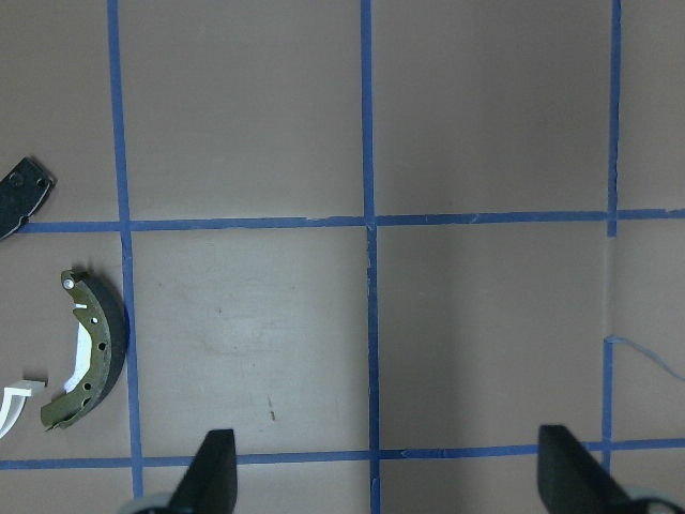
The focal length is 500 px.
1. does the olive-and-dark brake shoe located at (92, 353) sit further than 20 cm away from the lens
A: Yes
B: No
A
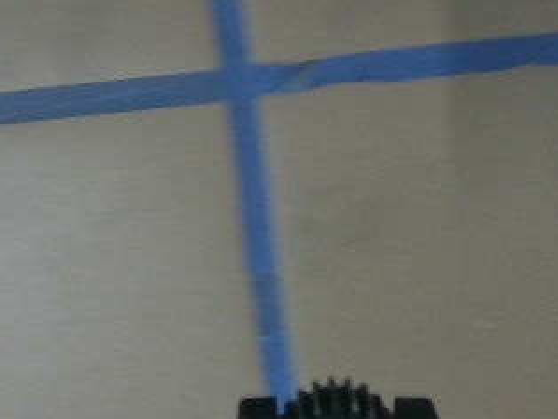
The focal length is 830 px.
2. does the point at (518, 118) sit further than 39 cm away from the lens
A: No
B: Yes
A
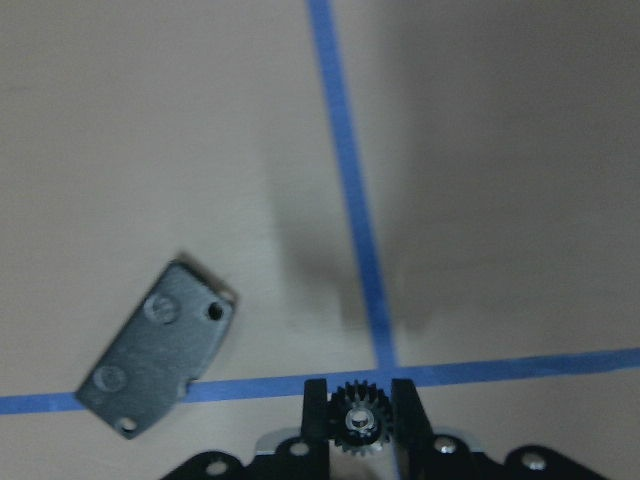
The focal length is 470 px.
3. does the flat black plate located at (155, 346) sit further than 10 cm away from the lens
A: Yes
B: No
A
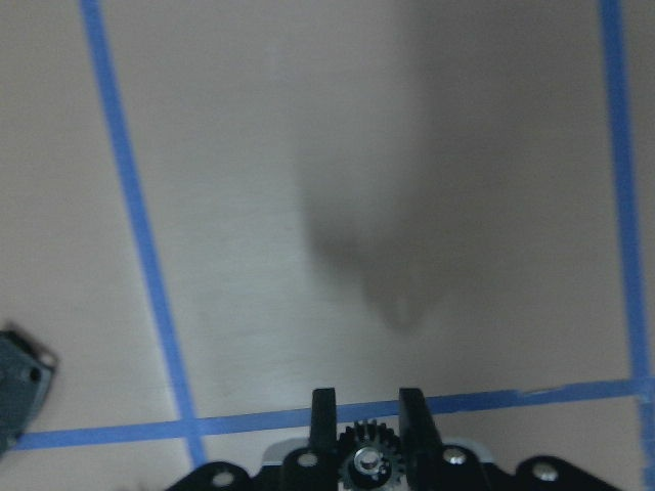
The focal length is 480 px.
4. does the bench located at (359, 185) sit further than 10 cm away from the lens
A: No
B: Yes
B
